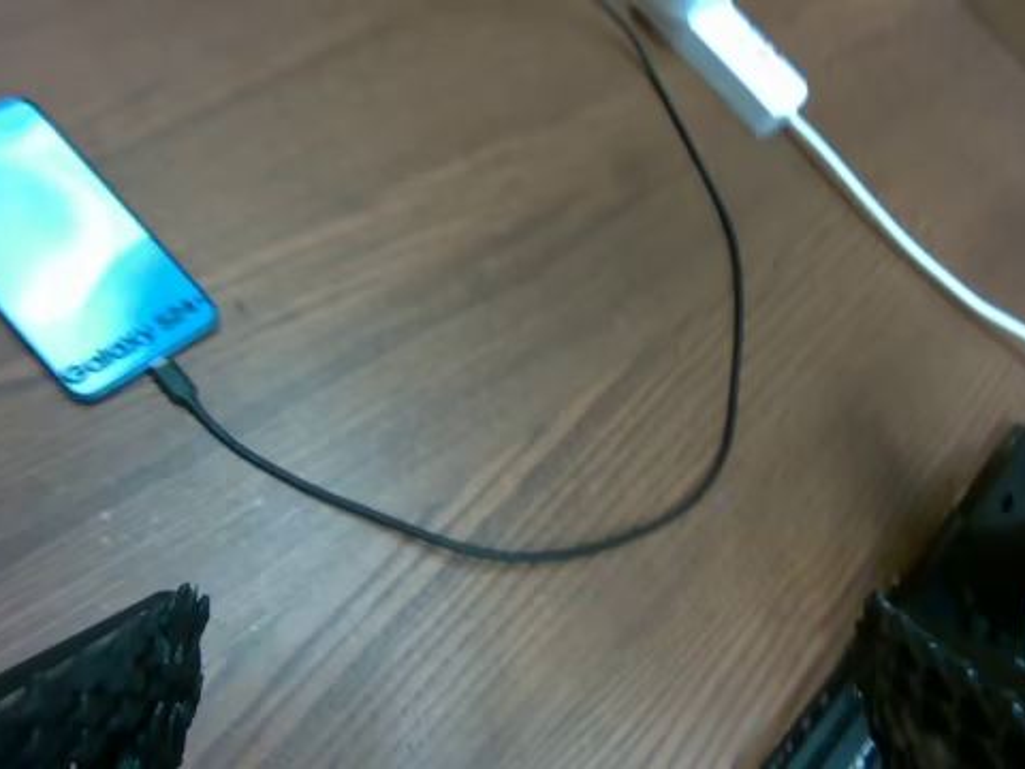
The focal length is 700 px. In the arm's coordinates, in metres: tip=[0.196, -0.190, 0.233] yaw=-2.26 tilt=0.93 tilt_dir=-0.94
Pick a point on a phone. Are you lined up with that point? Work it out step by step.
Phone: at (9, 199)
Where the gripper would land if lowered straight down: (354, 682)
Error right in the image: about -0.186 m
Error up in the image: about 0.208 m
Image right, in the arm's axes = (cos(yaw), sin(yaw)) = (cos(-2.26), sin(-2.26)) = (-0.636, -0.772)
Image up, in the arm's axes = (-sin(yaw), cos(yaw)) = (0.772, -0.636)
Move = error right * image right + error up * image up = -0.186 * (-0.636, -0.772) + 0.208 * (0.772, -0.636) = (0.279, 0.011) m
New position = tip + move = (0.196, -0.190) + (0.279, 0.011) = (0.475, -0.179) m
Length of the move = sqrt(0.279^2 + 0.011^2) = 0.279 m
Lined up (within 0.02 m)? 0.279 >= 0.02, so no
